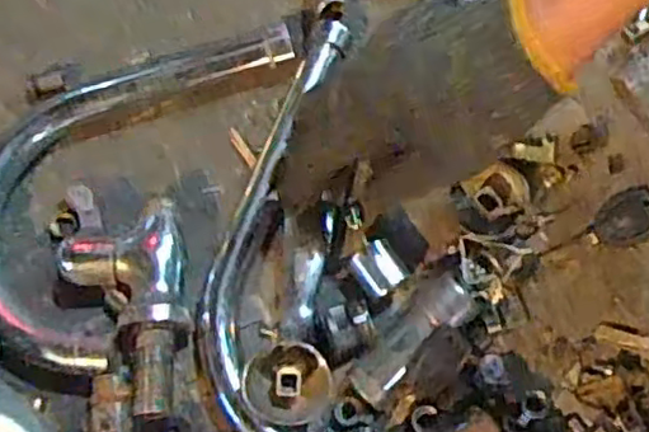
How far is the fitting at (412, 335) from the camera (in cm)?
44.5
